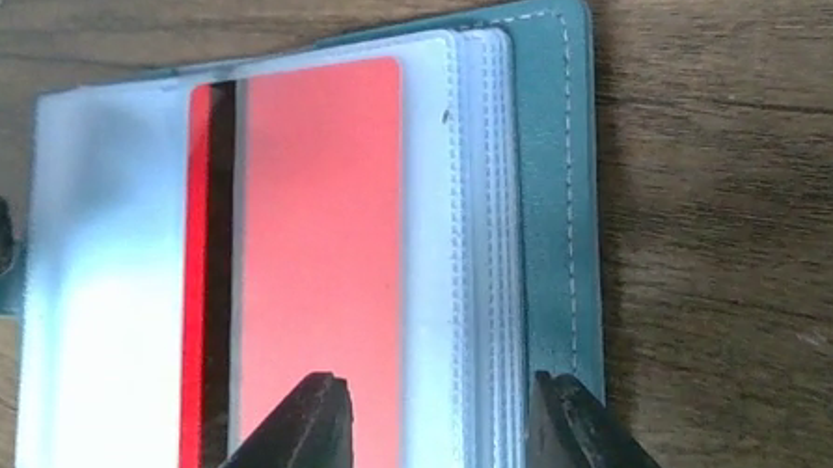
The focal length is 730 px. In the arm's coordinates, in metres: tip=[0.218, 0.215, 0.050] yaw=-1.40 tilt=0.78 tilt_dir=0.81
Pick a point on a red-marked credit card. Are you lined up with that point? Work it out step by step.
Red-marked credit card: at (293, 250)
Spot straight below the gripper: (522, 392)
Error right in the picture ~ -0.043 m
Error up in the picture ~ 0.024 m
Picture right, in the arm's axes = (cos(yaw), sin(yaw)) = (cos(-1.40), sin(-1.40)) = (0.170, -0.985)
Picture up, in the arm's axes = (-sin(yaw), cos(yaw)) = (0.985, 0.170)
Move = error right * picture right + error up * picture up = -0.043 * (0.170, -0.985) + 0.024 * (0.985, 0.170) = (0.016, 0.046) m
Target = tip + move = (0.218, 0.215) + (0.016, 0.046) = (0.234, 0.261) m
Distance to move = sqrt(0.016**2 + 0.046**2) = 0.049 m
Lined up (within 0.02 m)? 0.049 >= 0.02, so no
